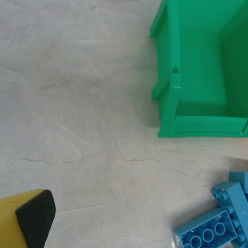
Input: Q: in the gripper's own frame, how should the end effector translate to align with the blue bricks at (221, 227)? A rough figure will do. Spell it out.
Output: Right: seventy-five millimetres, then down: one hundred thirty-seven millimetres
Input: How far forward along the approach axis does the blue bricks at (221, 227) sit relative to the gripper's fingertips? A rough figure will do. Spell it out.
Output: Eighty-nine millimetres
